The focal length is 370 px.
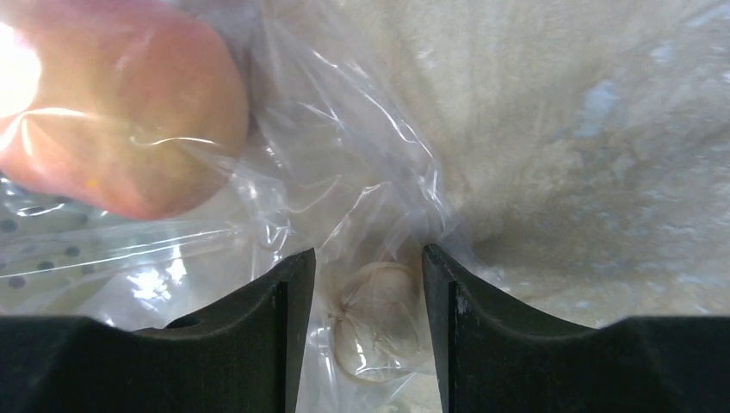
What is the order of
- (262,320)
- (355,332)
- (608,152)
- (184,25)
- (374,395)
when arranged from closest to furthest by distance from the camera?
(262,320) → (608,152) → (184,25) → (355,332) → (374,395)

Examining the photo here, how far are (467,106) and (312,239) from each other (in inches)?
3.50

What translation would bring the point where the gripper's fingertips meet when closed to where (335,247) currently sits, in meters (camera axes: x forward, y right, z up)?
(0.014, -0.015, 0.000)

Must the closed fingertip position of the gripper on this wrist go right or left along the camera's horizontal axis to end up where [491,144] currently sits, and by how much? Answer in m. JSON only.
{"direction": "right", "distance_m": 0.039}

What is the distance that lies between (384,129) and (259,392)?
3.55 inches

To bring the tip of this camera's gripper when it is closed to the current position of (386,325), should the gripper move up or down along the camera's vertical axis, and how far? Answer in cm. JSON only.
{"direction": "down", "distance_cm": 3.5}

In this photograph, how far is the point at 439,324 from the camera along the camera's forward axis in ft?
0.370

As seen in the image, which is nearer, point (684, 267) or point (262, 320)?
point (262, 320)

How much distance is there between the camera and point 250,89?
5.60 inches

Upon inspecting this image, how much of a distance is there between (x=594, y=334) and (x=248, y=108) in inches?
5.45

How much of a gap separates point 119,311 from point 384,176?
0.212 metres

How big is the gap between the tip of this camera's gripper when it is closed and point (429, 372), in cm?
8.0

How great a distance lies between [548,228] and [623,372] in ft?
0.305

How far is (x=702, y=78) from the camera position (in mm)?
85

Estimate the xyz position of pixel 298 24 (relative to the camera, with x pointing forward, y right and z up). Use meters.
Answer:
(0.124, -0.025, 0.063)

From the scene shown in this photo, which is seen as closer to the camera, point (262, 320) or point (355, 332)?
point (262, 320)

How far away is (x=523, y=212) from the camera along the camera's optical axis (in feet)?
0.405

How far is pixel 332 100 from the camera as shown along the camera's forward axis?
0.436 ft

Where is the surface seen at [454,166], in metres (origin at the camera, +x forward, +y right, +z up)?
(0.126, 0.028, 0.015)

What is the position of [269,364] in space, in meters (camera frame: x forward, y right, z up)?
(0.083, -0.023, -0.034)

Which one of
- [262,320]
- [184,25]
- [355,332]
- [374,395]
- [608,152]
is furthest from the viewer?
[374,395]

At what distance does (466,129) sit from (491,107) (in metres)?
0.011

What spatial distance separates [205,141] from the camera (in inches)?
5.40

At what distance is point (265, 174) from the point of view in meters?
0.158

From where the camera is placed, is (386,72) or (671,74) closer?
(671,74)

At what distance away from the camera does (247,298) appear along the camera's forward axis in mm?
89

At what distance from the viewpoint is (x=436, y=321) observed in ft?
0.385
